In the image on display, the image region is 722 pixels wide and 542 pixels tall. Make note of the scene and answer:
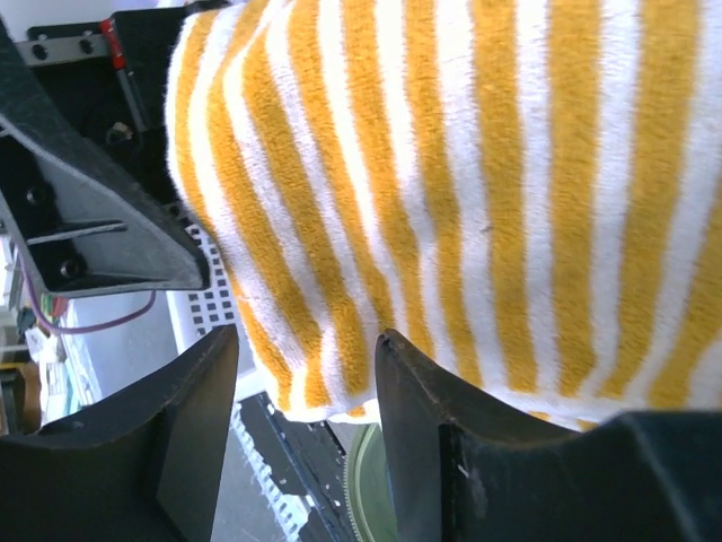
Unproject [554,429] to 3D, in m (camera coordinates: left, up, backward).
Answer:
(-0.029, -0.024, -0.076)

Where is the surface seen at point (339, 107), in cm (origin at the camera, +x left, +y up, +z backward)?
(0.6, 4.4, -13.4)

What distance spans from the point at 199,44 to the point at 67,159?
0.187 ft

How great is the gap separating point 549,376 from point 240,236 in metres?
0.101

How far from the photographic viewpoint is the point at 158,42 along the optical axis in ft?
0.699

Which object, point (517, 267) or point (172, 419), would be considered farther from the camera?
point (517, 267)

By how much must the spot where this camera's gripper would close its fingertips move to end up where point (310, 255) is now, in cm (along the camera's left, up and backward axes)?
(-0.1, 2.5, -0.7)

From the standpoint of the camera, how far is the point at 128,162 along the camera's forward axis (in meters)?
0.207

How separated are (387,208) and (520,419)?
7.6 centimetres

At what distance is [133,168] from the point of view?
0.688 ft

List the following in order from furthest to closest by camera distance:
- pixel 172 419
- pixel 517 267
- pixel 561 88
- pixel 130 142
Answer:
pixel 130 142, pixel 517 267, pixel 561 88, pixel 172 419

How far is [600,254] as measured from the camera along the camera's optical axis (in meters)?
0.124

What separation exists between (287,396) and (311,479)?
30.2 centimetres

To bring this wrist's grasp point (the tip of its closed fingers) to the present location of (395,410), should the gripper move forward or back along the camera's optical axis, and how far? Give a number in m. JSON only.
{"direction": "back", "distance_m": 0.033}

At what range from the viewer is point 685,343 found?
126mm

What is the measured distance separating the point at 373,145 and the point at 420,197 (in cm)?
1.9

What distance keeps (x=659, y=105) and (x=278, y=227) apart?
0.100m

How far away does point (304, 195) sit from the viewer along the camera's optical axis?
147 millimetres

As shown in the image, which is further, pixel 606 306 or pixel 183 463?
pixel 606 306

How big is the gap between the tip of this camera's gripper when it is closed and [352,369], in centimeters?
2.3

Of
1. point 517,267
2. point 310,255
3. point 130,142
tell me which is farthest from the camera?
point 130,142

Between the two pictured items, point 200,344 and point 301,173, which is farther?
point 301,173

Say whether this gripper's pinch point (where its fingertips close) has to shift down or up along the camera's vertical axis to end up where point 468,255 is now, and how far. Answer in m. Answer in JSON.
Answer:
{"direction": "up", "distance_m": 0.024}

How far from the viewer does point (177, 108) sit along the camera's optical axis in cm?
15.3

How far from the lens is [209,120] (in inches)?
5.63

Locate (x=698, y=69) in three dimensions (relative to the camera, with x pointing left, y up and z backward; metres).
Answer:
(-0.066, 0.040, -0.103)

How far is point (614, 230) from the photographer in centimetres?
12.0
